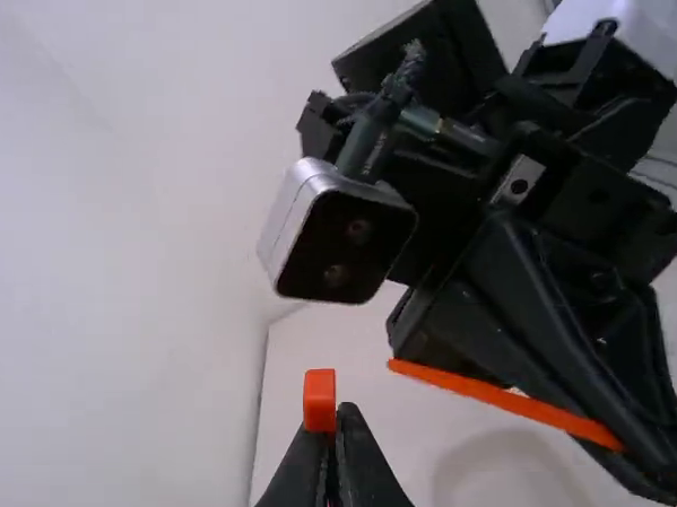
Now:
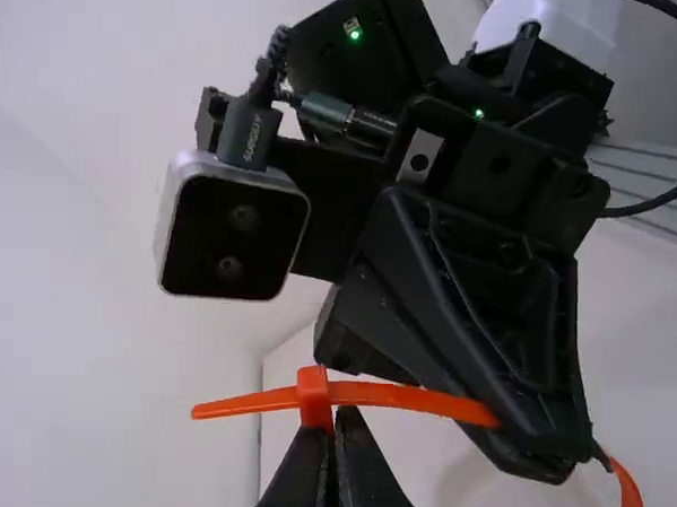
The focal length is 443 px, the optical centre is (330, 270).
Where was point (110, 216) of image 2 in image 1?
[139, 162]
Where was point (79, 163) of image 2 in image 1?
[115, 104]
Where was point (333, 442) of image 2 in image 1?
on the gripper
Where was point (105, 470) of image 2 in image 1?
[116, 408]
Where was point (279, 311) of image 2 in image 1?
hidden
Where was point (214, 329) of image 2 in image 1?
[227, 287]
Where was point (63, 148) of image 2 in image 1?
[101, 87]
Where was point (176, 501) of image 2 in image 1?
[179, 447]
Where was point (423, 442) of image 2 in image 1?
[424, 423]
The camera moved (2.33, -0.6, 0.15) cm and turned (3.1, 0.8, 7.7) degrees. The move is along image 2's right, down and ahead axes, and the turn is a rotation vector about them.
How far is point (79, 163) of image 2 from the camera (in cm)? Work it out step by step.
In image 1: (115, 104)
Lens distortion: small
With the camera's turn undone = (115, 104) rotated by (-3.1, -0.8, -7.7) degrees = (92, 160)
Parallax in x = 92 - 79 = 13 px
Pixels from centre = 92 - 330 = -238 px
Depth = (focal length * move right - pixels from centre * move ahead) / parallax = (443 * 2.33 - (-238) * 0.15) / 13 = (1032.19 - (-35.7)) / 13 = 1067.89 / 13 = 82.1 cm
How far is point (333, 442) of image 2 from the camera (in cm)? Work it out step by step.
In image 1: it moves with the camera, so can't triangulate
Estimated depth: about 8.0 cm
